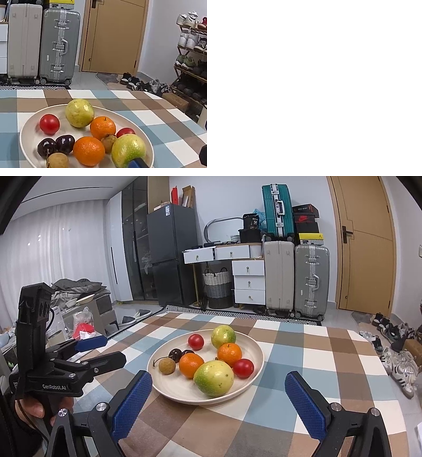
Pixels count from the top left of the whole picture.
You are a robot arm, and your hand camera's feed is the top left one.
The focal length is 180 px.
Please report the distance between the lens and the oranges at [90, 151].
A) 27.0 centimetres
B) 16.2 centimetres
A) 27.0 centimetres

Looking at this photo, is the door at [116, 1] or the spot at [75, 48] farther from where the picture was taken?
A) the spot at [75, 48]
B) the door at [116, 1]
B) the door at [116, 1]

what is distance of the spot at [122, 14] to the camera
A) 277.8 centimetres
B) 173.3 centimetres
A) 277.8 centimetres

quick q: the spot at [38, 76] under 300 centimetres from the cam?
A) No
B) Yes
B) Yes

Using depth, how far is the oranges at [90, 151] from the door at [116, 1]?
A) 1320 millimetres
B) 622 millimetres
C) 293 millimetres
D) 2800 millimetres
D) 2800 millimetres

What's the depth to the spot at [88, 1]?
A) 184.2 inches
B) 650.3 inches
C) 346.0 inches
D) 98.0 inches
D) 98.0 inches

